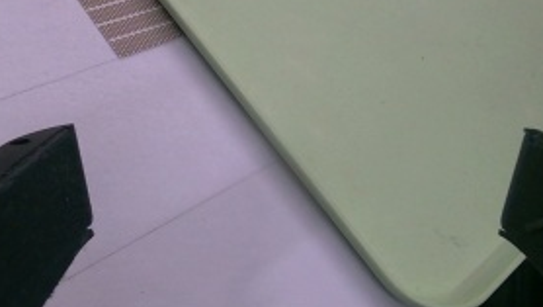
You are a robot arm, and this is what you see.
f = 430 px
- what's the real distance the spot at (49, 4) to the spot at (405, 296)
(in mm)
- Approximately 233 millimeters.
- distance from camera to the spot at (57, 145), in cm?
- Depth: 7.8 centimeters.
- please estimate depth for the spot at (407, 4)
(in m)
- 0.300 meters.
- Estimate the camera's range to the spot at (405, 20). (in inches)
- It's about 11.5 inches away.
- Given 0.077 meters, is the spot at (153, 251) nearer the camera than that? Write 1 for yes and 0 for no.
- 0
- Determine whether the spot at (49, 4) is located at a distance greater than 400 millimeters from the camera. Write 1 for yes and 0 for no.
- 0
